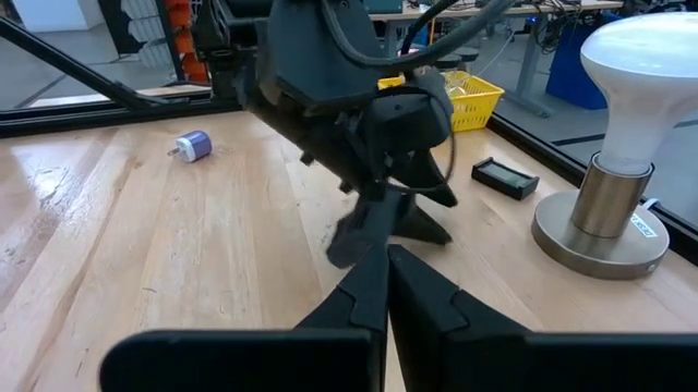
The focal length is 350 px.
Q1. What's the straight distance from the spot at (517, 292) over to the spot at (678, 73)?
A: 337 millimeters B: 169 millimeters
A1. B

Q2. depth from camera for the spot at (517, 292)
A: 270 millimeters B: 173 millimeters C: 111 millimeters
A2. A

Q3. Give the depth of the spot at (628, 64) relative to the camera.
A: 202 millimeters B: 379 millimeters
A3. A

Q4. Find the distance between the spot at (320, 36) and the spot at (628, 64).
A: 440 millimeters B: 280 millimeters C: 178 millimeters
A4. C

